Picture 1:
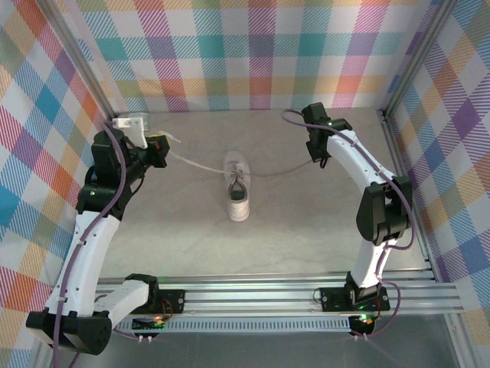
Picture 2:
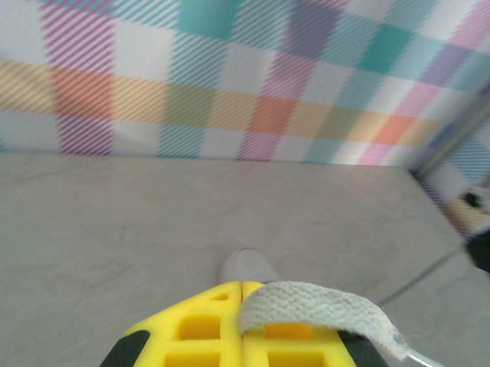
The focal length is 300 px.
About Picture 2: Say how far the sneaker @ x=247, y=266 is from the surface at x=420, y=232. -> 499 millimetres
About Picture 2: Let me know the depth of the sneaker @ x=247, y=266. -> 440 millimetres
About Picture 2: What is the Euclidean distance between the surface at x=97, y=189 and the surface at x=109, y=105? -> 147 millimetres
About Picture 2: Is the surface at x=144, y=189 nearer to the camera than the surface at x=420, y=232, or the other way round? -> the surface at x=144, y=189
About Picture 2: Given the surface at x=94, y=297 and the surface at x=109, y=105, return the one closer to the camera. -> the surface at x=94, y=297
